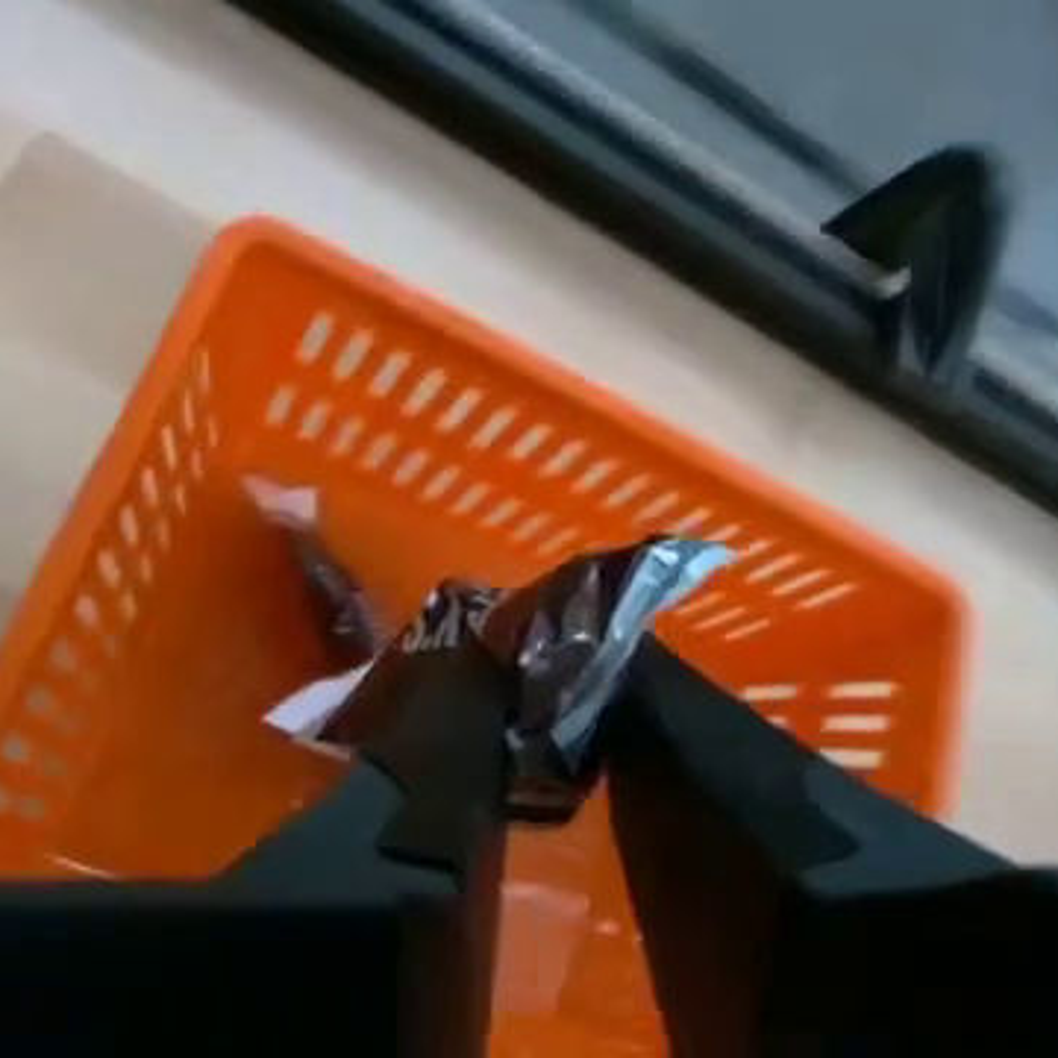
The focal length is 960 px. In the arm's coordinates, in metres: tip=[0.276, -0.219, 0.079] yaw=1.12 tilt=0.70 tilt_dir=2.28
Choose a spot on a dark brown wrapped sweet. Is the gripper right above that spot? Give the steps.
Dark brown wrapped sweet: pixel (536, 645)
Going straight down, the gripper lands at: (396, 733)
Gap right in the picture ≈ -0.008 m (measured in the arm's xy plane; from this camera angle, the point appears right of the landing spot)
Gap up in the picture ≈ 0.004 m
Picture right, in the arm's axes = (cos(yaw), sin(yaw)) = (cos(1.12), sin(1.12)) = (0.436, 0.900)
Picture up, in the arm's axes = (-sin(yaw), cos(yaw)) = (-0.900, 0.436)
Move = gap right × picture right + gap up × picture up = -0.008 × (0.436, 0.900) + 0.004 × (-0.900, 0.436) = (-0.007, -0.005) m
New position = tip + move = (0.276, -0.219) + (-0.007, -0.005) = (0.269, -0.224) m
Distance to move = √((-0.007)² + (-0.005)²) = 0.009 m
Lined up (within 0.02 m)? 0.009 < 0.02, so yes
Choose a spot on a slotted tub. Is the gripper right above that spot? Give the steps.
Slotted tub: pixel (233, 624)
Going straight down, the gripper lands at: (396, 733)
Gap right in the picture ≈ -0.034 m
Gap up in the picture ≈ 0.019 m
Picture right, in the arm's axes = (cos(yaw), sin(yaw)) = (cos(1.12), sin(1.12)) = (0.436, 0.900)
Picture up, in the arm's axes = (-sin(yaw), cos(yaw)) = (-0.900, 0.436)
Move = gap right × picture right + gap up × picture up = -0.034 × (0.436, 0.900) + 0.019 × (-0.900, 0.436) = (-0.032, -0.022) m
New position = tip + move = (0.276, -0.219) + (-0.032, -0.022) = (0.244, -0.241) m
Distance to move = √((-0.032)² + (-0.022)²) = 0.039 m
Lined up (within 0.02 m)? 0.039 ≥ 0.02, so no
